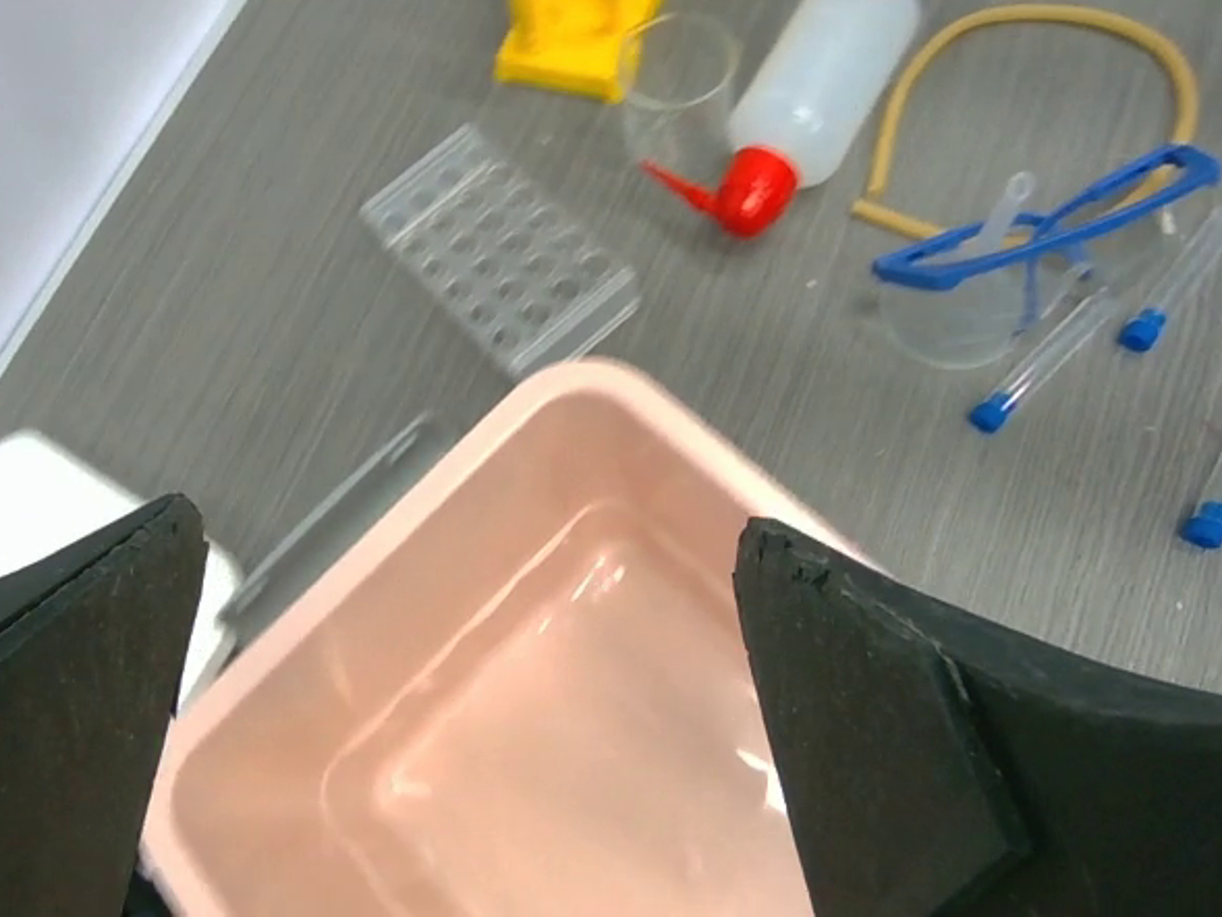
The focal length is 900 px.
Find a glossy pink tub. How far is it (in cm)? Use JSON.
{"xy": [469, 749], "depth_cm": 39.7}
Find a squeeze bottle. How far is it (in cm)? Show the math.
Location: (837, 54)
Endpoints: (764, 63), (851, 142)
Span in pixels = √((851 − 764)² + (142 − 63)²) = 118 px
Real span ≈ 5.7 cm
Distance = focal length × real span ÷ span in pixels = 900 × 5.7 ÷ 118 = 43.5 cm
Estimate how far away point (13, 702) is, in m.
0.09
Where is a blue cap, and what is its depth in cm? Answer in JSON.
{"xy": [1208, 523], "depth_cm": 35.8}
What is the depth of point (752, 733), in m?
0.37
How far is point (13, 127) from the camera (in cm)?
51.6
